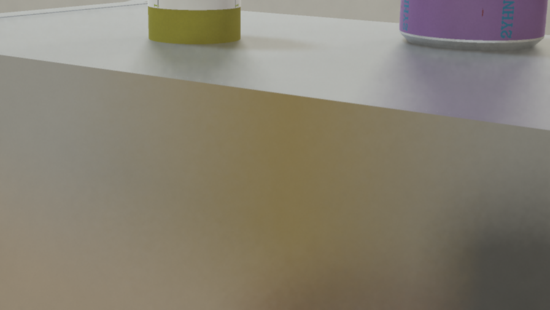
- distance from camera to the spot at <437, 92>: 28.0 cm
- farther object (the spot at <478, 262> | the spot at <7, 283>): the spot at <7, 283>
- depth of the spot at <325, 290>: 28.1 cm
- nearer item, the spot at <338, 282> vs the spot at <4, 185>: the spot at <338, 282>
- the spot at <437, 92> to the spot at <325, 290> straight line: 7.4 cm
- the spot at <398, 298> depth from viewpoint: 26.6 cm
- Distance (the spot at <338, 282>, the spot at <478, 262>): 4.9 cm
